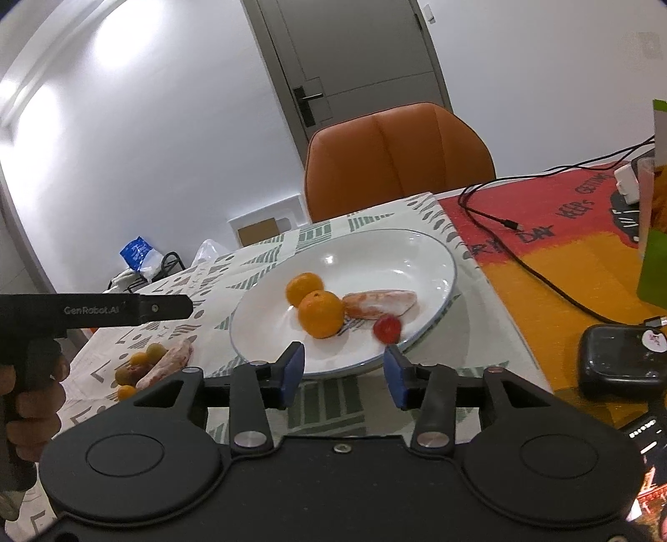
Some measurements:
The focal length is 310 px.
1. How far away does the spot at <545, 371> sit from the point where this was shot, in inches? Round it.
About 7 inches.
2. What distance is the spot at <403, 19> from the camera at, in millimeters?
The depth is 1228 millimeters.
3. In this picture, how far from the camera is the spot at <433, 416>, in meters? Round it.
It's 0.06 meters away.
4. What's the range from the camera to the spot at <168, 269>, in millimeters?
1772 millimeters, roughly.
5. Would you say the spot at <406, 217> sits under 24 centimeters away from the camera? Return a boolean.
False
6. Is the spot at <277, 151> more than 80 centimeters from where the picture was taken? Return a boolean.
True
